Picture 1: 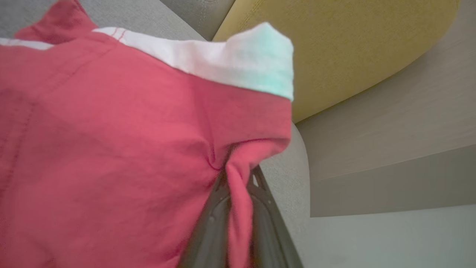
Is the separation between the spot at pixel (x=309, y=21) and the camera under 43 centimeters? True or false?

true

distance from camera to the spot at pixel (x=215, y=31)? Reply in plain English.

Looks like 44.9 centimeters.

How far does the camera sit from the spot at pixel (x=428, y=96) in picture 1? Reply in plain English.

That's 30.4 centimeters.

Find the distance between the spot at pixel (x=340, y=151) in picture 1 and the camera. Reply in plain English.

Close to 39.0 centimeters.

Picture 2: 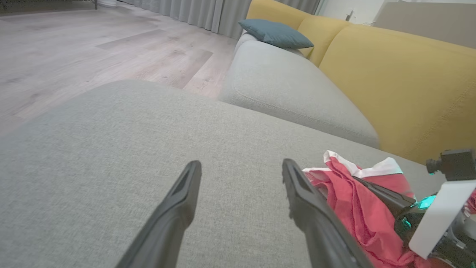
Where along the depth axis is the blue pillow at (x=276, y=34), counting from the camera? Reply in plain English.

The camera is 158.5 centimeters from the blue pillow at (x=276, y=34).

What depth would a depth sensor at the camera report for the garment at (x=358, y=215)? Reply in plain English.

Maybe 21.6 centimeters.

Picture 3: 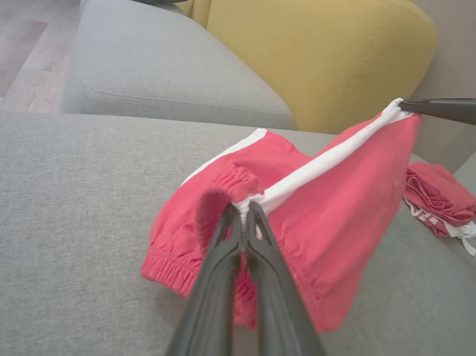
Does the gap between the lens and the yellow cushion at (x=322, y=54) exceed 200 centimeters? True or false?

false

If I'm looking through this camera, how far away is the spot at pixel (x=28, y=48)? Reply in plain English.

Around 128.3 centimeters.

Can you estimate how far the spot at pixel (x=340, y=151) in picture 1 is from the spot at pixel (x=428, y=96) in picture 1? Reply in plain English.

They're about 17.1 centimeters apart.

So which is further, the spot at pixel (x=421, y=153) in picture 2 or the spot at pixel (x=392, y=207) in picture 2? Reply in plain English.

Probably the spot at pixel (x=421, y=153) in picture 2.

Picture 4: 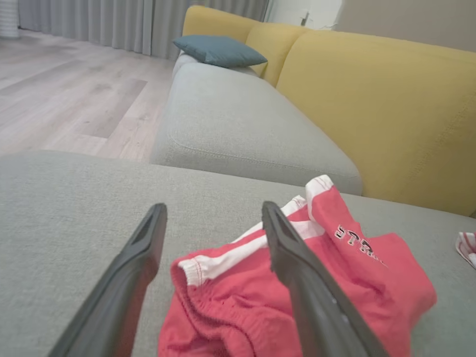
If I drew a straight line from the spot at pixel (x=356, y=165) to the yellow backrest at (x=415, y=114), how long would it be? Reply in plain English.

They're about 20.0 centimeters apart.

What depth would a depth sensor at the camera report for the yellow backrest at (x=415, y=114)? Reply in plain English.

Maybe 62.4 centimeters.

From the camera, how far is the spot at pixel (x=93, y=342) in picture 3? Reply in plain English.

Estimated at 13.6 centimeters.

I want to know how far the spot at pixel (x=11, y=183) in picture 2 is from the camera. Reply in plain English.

Approximately 18.2 centimeters.

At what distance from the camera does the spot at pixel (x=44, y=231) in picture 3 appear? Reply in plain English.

Close to 17.8 centimeters.

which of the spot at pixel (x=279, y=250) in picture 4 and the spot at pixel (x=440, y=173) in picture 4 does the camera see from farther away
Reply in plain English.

The spot at pixel (x=440, y=173) in picture 4.

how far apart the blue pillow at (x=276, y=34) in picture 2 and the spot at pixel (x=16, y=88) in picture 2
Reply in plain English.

Roughly 154.0 centimeters.

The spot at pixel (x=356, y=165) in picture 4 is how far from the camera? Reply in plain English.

Approximately 77.0 centimeters.

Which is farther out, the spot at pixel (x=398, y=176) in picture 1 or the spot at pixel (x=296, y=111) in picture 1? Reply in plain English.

It would be the spot at pixel (x=296, y=111) in picture 1.

